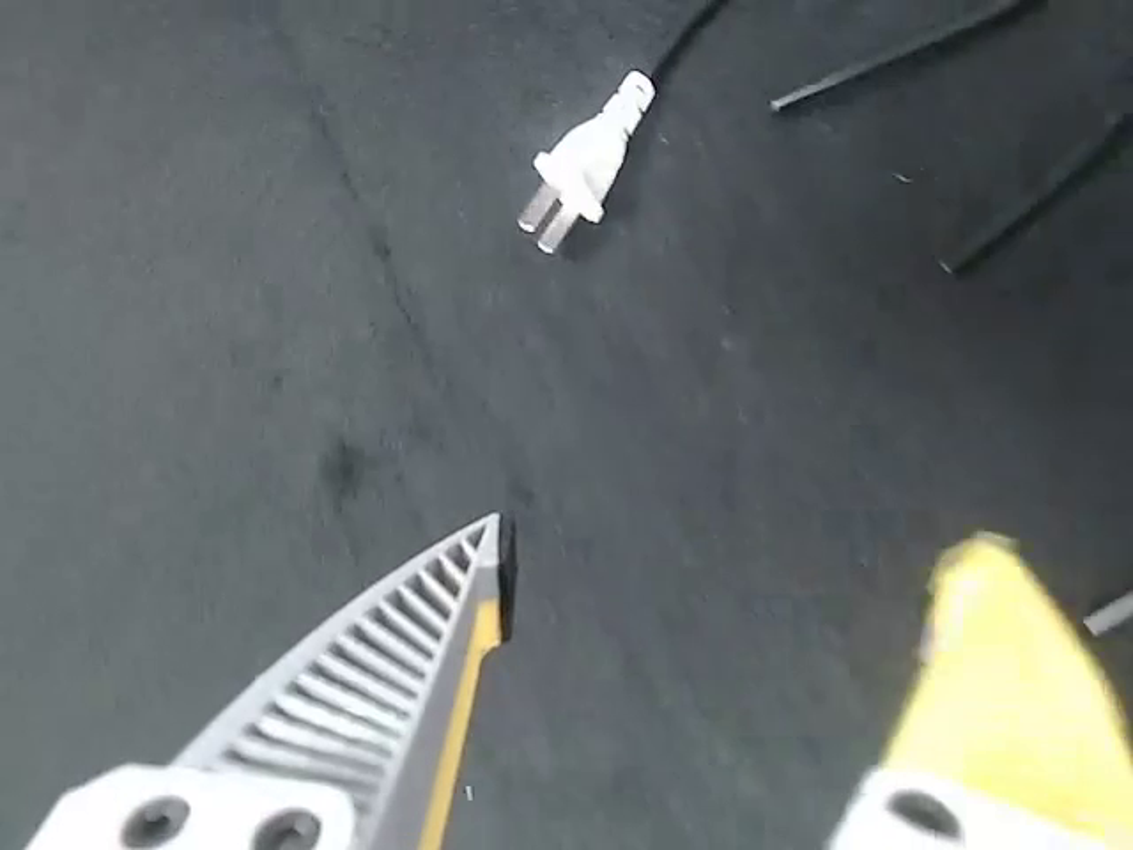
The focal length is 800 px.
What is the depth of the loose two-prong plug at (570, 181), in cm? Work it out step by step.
True span ≈ 4.6 cm
Opposite edges: (541, 250), (605, 101)
Span in pixels = sqrt((605 - 541)^2 + (250 - 101)^2) = 162 px
Distance from the camera = focal length * true span / span in pixels = 800 * 4.6 / 162 = 22.7 cm
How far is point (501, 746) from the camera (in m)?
0.24
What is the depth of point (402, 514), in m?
0.25
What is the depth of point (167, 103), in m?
0.28
